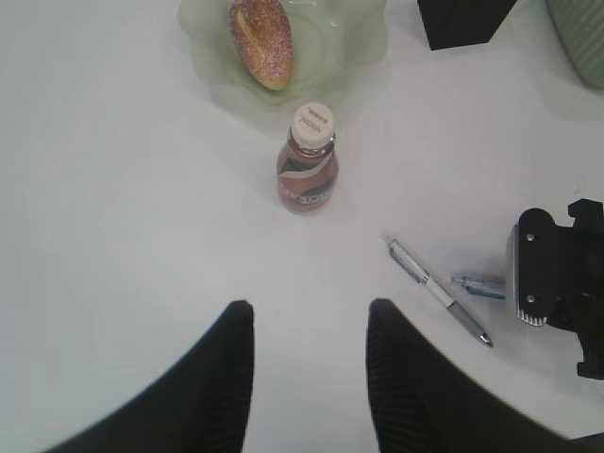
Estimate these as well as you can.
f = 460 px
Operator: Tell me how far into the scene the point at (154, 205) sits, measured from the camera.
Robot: 0.484 metres
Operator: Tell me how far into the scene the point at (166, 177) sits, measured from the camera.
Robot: 0.492 metres
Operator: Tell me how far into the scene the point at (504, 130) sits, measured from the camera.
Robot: 0.521 metres
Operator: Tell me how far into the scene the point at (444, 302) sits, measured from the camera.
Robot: 0.462 metres
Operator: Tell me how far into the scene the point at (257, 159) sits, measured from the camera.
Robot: 0.501 metres
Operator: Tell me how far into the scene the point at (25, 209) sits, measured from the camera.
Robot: 0.478 metres
